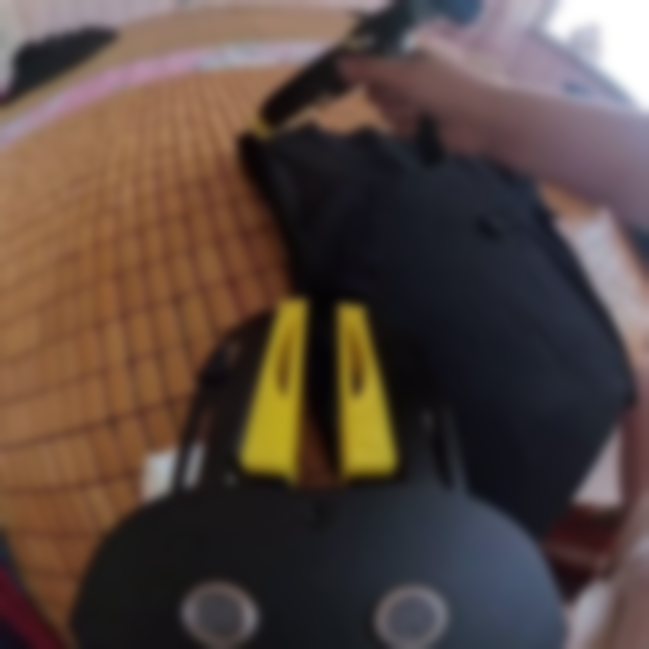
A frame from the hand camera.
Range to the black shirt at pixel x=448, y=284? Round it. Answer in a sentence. It's 0.27 metres away.
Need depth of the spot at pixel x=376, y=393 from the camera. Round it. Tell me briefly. 0.08 metres from the camera.
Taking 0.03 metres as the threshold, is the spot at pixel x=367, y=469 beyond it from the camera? yes
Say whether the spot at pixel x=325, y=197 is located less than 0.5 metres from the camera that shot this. yes
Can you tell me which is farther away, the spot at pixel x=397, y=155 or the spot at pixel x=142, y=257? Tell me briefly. the spot at pixel x=397, y=155
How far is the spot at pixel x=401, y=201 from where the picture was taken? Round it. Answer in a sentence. I'd estimate 0.29 metres.
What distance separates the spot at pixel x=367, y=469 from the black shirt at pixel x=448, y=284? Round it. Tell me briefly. Looks like 0.25 metres.
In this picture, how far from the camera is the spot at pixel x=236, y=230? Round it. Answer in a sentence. The camera is 0.24 metres from the spot at pixel x=236, y=230.
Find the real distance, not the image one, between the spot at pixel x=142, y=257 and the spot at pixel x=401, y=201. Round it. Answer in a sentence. The distance is about 0.29 metres.
